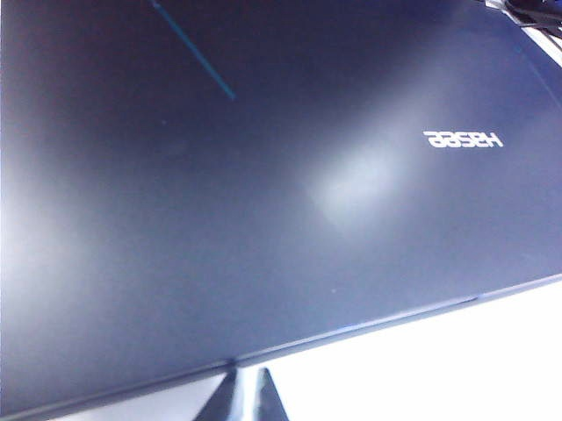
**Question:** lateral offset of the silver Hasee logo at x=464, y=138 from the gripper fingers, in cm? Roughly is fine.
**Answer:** 9 centimetres to the right

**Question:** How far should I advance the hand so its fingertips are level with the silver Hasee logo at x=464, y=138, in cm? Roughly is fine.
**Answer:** 12 centimetres

